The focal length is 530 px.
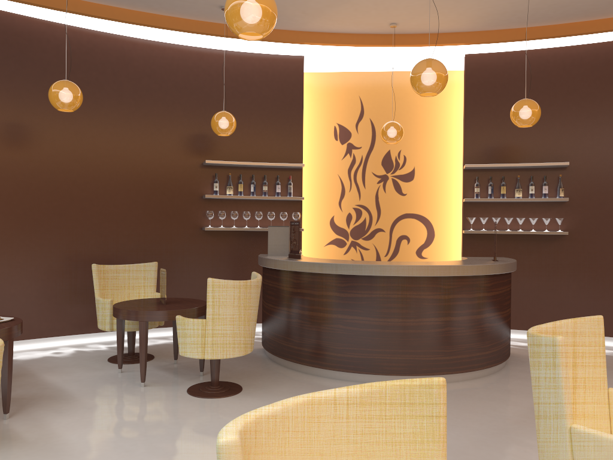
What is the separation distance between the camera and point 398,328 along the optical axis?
4827 mm

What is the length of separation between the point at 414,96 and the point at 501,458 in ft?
19.1

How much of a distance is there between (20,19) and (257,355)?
183 inches

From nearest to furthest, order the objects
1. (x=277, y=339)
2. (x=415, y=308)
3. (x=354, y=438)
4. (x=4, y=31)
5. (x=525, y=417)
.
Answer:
(x=354, y=438) → (x=525, y=417) → (x=415, y=308) → (x=277, y=339) → (x=4, y=31)

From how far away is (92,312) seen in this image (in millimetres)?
6493

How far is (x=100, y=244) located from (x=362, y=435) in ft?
18.9

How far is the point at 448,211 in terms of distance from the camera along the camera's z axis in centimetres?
797

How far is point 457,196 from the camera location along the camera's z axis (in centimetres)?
796

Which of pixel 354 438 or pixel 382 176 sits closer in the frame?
pixel 354 438

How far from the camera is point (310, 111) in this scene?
26.7 feet

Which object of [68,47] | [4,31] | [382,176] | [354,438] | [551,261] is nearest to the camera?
[354,438]

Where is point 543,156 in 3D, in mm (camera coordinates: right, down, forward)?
(3100, -958, 6934)

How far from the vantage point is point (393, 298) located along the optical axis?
483 centimetres

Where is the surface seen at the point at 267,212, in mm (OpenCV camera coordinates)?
(-529, -230, 7165)

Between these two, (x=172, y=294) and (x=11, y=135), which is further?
(x=172, y=294)

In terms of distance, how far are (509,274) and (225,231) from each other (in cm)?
363

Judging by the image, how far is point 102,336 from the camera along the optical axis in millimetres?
6652

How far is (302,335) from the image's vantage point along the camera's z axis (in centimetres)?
518

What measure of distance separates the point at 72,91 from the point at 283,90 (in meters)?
3.11

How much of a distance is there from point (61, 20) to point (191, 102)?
1.76 m

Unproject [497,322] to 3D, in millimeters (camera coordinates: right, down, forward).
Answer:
(1878, 911, 5228)

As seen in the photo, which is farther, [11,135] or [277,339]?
[11,135]

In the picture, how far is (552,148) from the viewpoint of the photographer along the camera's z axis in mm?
6896
